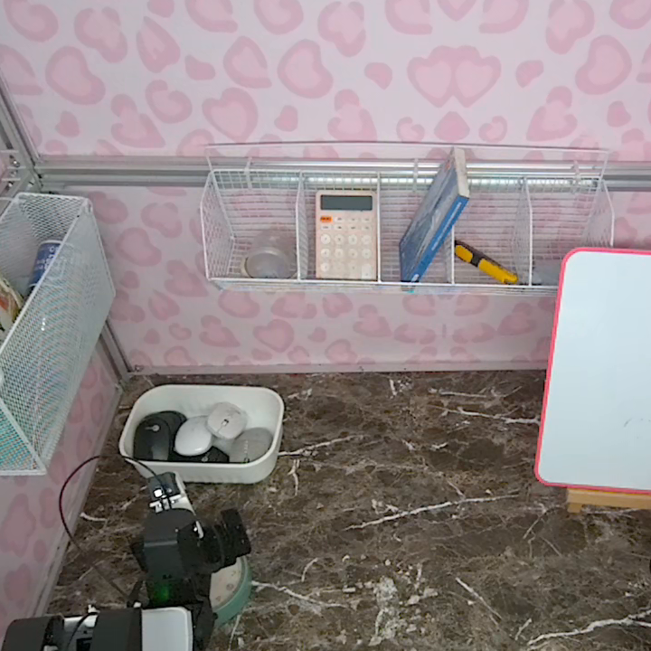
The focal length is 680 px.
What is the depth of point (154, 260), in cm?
110.1
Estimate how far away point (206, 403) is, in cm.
115.2
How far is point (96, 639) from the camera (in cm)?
49.3
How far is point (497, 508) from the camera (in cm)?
104.4
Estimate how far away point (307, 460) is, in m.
1.107
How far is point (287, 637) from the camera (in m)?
0.914
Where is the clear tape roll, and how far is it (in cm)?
(263, 263), 99.2 cm
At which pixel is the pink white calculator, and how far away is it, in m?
(346, 241), 0.968 m
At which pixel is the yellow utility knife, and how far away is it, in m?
(489, 267), 0.995 m
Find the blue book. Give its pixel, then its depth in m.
(427, 238), 0.921 m
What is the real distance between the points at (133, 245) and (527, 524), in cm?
76.1
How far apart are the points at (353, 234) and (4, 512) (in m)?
0.629
